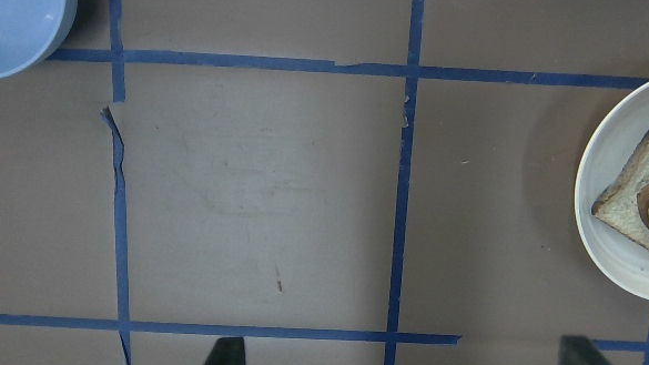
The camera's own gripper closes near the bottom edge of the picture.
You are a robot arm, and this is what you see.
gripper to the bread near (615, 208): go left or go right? Right.
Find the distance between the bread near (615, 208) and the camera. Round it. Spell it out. Forty-three centimetres.
